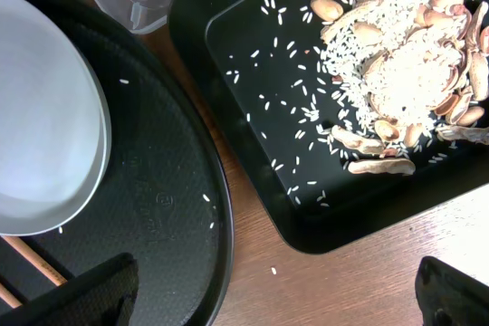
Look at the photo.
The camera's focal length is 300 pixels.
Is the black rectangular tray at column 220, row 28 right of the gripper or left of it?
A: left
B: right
A: left
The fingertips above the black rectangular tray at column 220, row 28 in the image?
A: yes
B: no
B: no
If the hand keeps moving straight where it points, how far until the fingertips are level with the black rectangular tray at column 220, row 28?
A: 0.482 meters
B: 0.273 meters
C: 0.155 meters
C: 0.155 meters
